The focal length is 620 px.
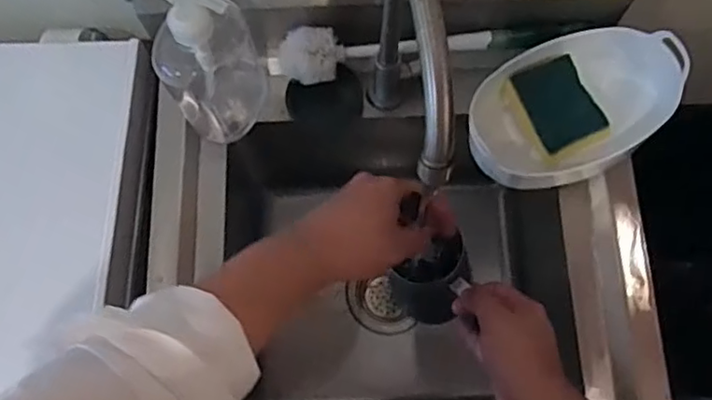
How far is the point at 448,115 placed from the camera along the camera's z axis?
1.196ft

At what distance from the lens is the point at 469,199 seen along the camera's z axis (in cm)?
86.6

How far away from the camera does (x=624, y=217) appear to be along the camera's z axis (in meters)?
0.627

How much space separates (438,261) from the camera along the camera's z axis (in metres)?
0.633

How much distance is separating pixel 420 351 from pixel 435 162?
49.3 cm

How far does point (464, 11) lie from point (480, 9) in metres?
0.017

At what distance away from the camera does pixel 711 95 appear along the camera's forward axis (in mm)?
940

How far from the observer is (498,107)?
67.2 cm

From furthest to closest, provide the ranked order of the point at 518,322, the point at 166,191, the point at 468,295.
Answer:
the point at 166,191
the point at 468,295
the point at 518,322

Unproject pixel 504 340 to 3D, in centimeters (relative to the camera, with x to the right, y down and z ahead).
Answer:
(12.1, 11.5, 50.9)

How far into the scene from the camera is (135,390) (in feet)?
1.173

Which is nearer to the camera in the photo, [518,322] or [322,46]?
[518,322]

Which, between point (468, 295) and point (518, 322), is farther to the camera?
point (468, 295)

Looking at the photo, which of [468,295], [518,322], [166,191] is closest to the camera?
[518,322]

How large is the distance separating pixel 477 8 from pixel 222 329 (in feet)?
1.532

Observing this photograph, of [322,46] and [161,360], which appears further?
[322,46]

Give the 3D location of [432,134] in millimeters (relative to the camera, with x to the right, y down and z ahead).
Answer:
(46, -39, 372)

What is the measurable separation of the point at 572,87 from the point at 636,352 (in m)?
0.269

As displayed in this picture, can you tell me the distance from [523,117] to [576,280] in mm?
179

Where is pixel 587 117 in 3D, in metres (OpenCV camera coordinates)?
(0.233, -0.083, 0.626)

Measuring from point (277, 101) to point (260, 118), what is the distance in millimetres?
33

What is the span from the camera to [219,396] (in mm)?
385

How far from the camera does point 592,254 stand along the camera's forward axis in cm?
62.8
